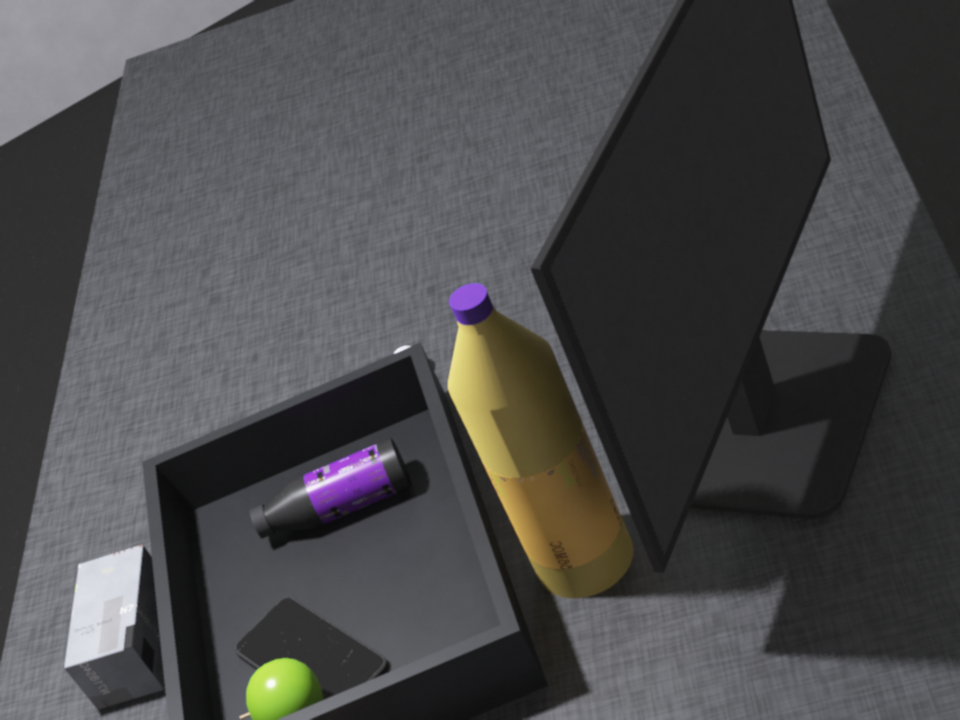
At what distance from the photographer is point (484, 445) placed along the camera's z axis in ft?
4.259

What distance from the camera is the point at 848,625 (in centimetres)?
129.0

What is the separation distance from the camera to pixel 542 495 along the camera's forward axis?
132.0 centimetres

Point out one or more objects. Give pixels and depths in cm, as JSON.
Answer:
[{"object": "bottle", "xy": [535, 449], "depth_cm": 128.8}]

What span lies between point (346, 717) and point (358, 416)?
0.394m

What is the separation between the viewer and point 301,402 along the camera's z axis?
160.6 cm

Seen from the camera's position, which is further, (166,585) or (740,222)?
(166,585)

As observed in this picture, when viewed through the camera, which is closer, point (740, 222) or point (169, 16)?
point (740, 222)

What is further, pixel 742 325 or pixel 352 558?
pixel 352 558

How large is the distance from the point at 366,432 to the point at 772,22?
56.7 cm

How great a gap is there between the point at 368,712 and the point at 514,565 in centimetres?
21.0

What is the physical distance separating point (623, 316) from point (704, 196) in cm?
17.3

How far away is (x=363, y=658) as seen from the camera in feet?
4.658

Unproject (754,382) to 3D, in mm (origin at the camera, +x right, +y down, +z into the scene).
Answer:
(241, 19, 1441)

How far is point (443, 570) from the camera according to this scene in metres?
1.477

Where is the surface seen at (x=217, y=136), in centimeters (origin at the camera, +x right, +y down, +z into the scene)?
(-35.4, -30.2, 221.5)

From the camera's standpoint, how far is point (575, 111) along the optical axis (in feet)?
6.449

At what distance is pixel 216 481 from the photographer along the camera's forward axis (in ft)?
5.378
